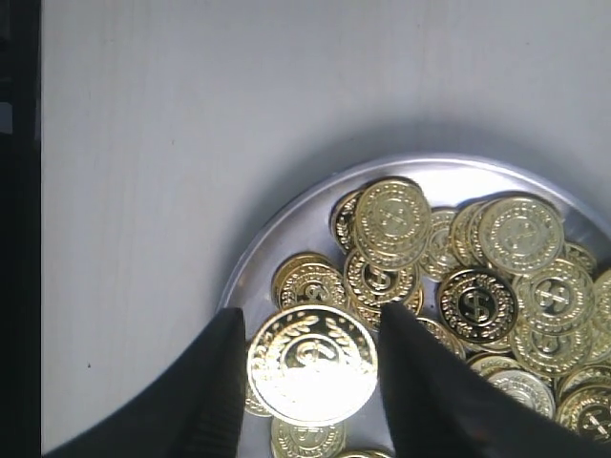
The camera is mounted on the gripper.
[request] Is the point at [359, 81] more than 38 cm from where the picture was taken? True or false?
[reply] False
